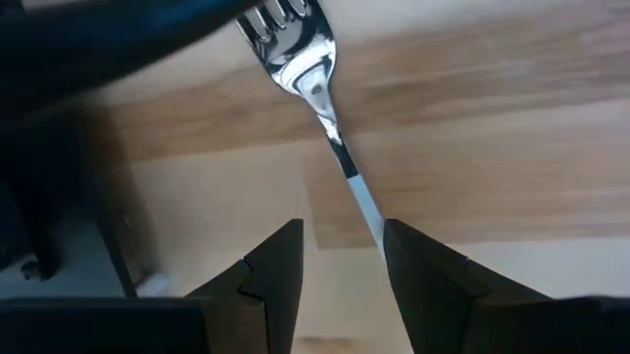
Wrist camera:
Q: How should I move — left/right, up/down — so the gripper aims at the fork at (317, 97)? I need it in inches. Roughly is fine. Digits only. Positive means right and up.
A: +0, +2
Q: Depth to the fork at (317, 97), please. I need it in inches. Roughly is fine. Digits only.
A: 4
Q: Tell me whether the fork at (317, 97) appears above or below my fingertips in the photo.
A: above
